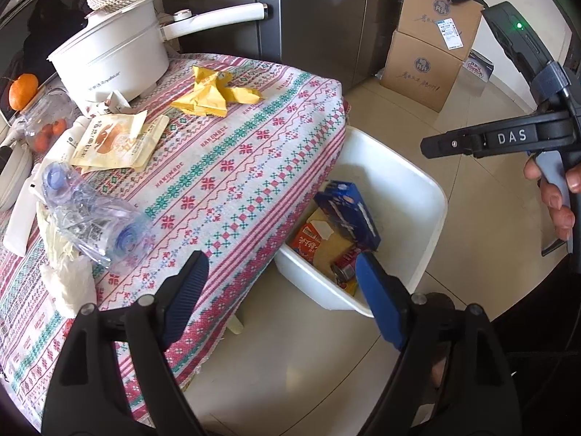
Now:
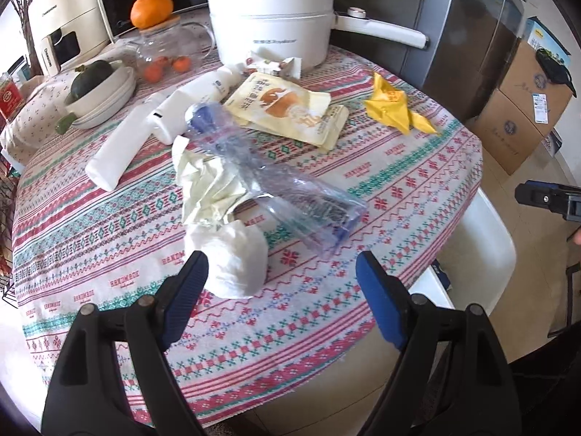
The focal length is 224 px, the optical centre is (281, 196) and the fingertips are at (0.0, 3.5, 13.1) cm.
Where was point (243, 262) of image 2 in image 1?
[66, 288]
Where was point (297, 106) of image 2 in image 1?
[120, 135]
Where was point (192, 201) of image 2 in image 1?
[50, 250]
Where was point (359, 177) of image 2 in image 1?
[169, 181]
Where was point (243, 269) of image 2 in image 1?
[67, 293]
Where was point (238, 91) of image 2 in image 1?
[81, 141]
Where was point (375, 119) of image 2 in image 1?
[195, 114]
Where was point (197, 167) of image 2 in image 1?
[48, 222]
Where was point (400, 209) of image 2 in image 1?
[211, 200]
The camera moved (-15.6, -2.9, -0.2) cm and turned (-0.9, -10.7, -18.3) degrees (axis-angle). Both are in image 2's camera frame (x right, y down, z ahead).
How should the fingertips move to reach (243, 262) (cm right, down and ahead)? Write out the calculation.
Same point in image 1: (66, 288)
Lens distortion: too large to triangulate
Estimated depth ≈ 15.3 cm
Right of the camera ≈ -2.8 cm
Down from the camera ≈ 4.7 cm
Offset = (right, down, depth) − fingertips = (-2.8, 4.7, 15.3) − (0.0, 3.5, 13.1) = (-2.8, 1.2, 2.2) cm
If I closed now, would that point be between the fingertips? no
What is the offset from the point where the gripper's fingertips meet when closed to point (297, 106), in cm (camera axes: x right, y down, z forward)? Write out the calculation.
Same point in image 1: (120, 135)
Lens distortion: too large to triangulate
Estimated depth ≈ 27.6 cm
Right of the camera ≈ 2.0 cm
Down from the camera ≈ -11.8 cm
Offset = (right, down, depth) − fingertips = (2.0, -11.8, 27.6) − (0.0, 3.5, 13.1) = (2.0, -15.3, 14.5) cm
If I closed now, would that point be between the fingertips? no
